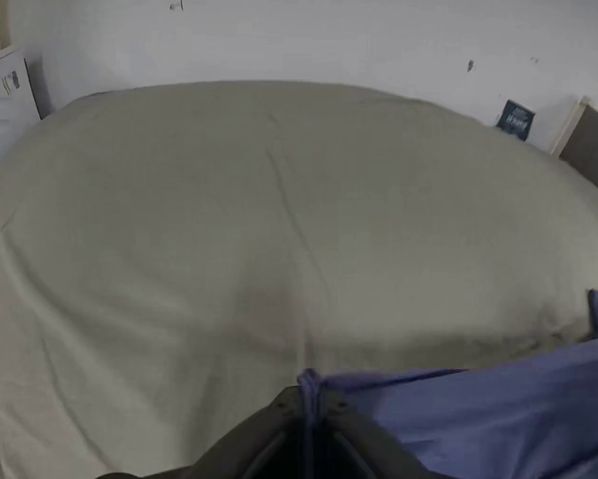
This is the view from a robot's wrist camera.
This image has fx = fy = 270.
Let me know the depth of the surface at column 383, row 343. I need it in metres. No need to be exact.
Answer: 0.19 m
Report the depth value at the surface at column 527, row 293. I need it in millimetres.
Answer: 245 mm
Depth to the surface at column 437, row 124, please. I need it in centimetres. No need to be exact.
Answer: 59 cm
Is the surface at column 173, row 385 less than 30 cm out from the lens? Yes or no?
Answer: yes
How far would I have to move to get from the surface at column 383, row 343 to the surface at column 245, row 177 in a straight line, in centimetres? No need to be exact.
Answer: 25 cm
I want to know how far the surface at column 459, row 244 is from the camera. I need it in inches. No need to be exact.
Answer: 11 in
